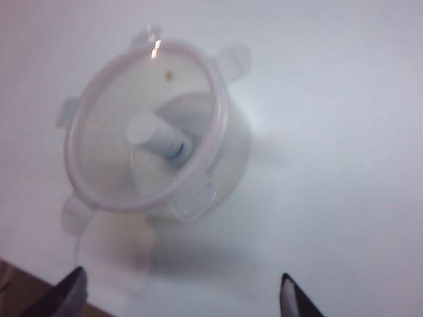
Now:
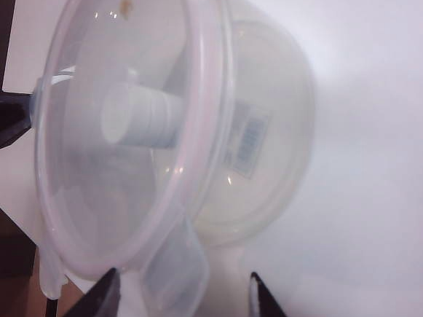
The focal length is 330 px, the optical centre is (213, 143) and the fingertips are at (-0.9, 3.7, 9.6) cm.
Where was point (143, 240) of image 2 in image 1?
[177, 183]
